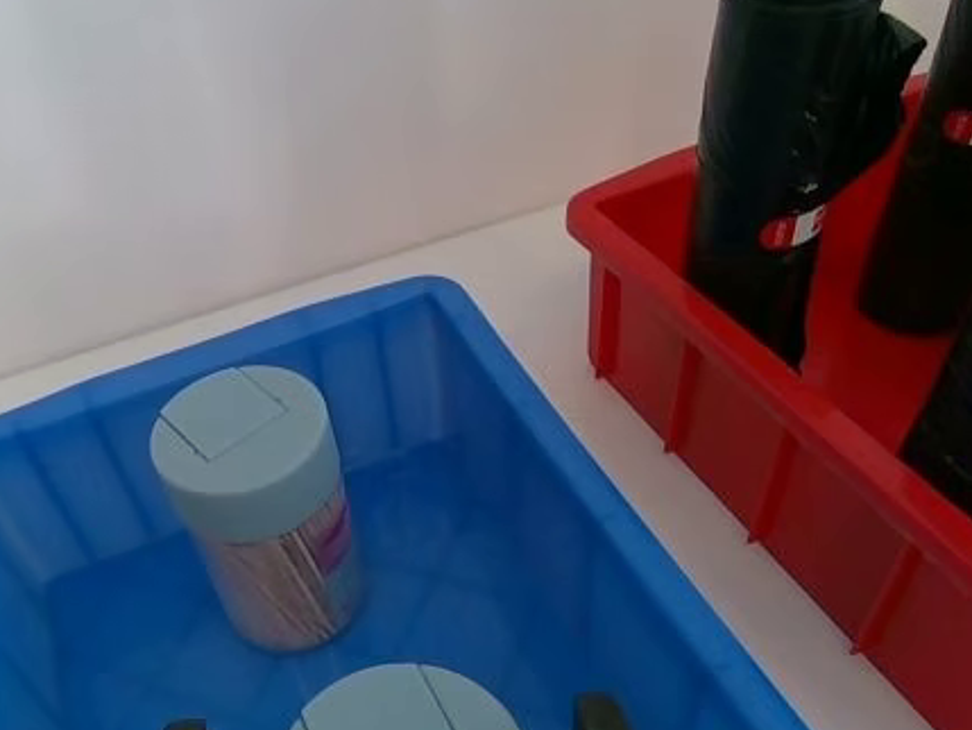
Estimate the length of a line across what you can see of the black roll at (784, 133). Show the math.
Physical span ≈ 4.9 cm
Opposite edges: (702, 109), (874, 160)
Span in the image = sqrt((874 - 702)^2 + (160 - 109)^2) = 179 px
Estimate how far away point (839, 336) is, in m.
0.349
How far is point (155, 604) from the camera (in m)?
0.301
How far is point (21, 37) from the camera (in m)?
0.318
